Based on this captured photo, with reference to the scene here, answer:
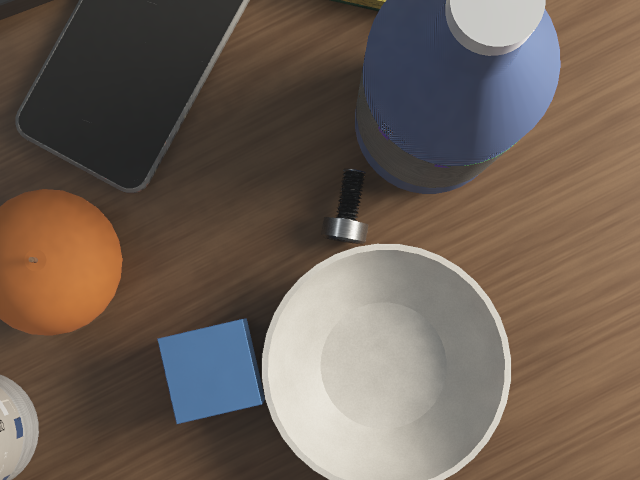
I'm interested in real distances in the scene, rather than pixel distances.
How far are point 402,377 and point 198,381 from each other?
10.7 cm

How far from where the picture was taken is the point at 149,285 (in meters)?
0.764

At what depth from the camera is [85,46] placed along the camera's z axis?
0.762 metres

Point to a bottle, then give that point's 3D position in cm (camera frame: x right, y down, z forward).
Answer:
(452, 87), at (4.8, -5.5, 53.7)

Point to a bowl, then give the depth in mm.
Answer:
[386,366], 758 mm

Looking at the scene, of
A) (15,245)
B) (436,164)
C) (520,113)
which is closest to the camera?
(520,113)

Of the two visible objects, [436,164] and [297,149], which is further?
[297,149]

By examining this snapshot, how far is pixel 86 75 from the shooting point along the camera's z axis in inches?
29.96

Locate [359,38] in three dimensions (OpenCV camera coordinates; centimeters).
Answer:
(2.0, -10.4, 77.0)

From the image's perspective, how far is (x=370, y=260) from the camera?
0.738 metres

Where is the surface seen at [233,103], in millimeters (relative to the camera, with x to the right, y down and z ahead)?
(-44, -70, 769)

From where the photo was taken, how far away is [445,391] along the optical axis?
756 mm

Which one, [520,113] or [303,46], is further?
[303,46]

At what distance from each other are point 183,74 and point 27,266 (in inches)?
5.24

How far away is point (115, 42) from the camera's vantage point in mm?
762

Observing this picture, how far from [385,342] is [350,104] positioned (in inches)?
4.85

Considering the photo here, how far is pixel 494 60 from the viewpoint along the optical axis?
496 millimetres

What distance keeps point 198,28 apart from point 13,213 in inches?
5.40

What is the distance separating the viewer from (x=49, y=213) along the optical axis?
70.6 cm
